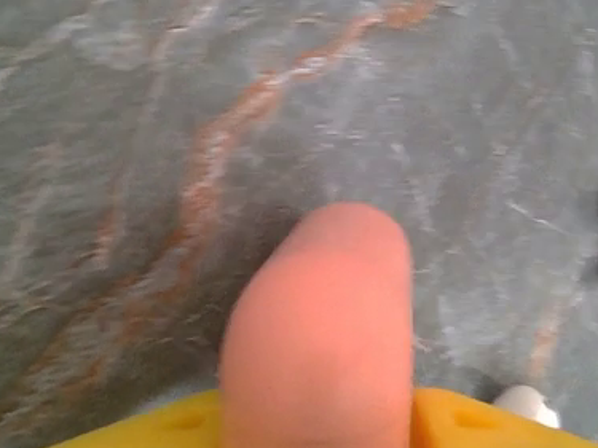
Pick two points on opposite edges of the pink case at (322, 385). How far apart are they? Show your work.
Physical size ~ 2.0 cm
Edge pixels: (219, 385), (412, 385)
Size in the image = 412 - 219 = 193 px
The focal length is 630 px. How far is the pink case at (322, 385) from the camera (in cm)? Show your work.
Depth = focal length * physical size / size in the image = 630 * 2.0 / 193 = 6.5 cm
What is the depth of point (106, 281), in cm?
9.4
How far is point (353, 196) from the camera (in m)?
0.12
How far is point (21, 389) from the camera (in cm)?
8.7
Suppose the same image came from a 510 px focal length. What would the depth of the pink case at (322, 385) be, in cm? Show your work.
Depth = focal length * physical size / size in the image = 510 * 2.0 / 193 = 5.3 cm
